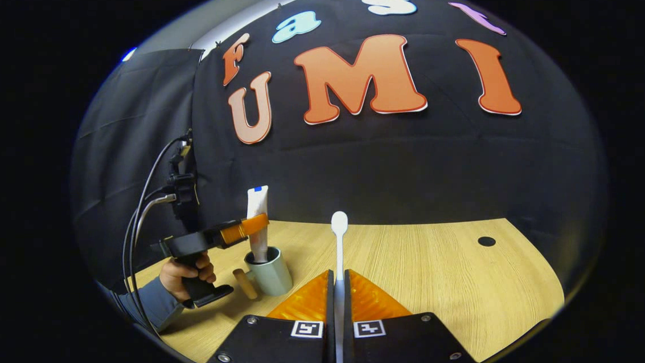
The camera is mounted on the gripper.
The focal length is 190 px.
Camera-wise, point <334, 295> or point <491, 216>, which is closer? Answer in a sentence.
Point <334, 295> is the nearer one.
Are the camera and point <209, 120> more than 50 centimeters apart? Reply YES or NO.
YES
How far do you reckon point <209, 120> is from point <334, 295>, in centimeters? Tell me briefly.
Around 105.7 centimeters, point to point.
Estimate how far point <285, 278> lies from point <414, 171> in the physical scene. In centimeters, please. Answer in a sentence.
That's roughly 42.3 centimeters.
